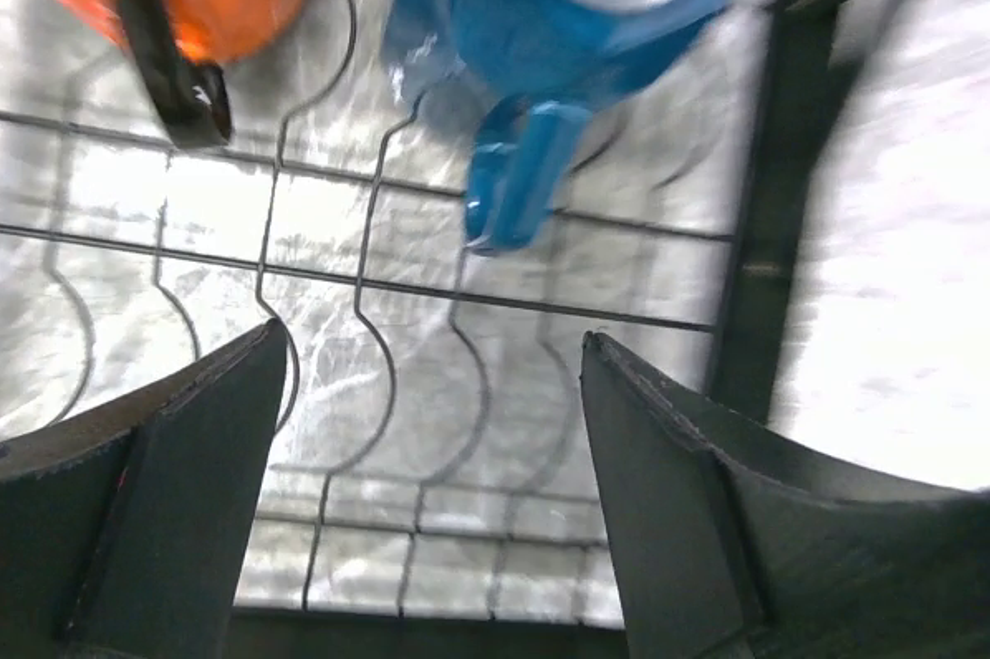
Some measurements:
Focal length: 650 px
Which gripper side, right or left, should face away from the handle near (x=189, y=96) for a sideways push, as the camera sees it? Answer: right
Pulling the handle toward the side edge of the photo it's closest to: right or left? Answer: left
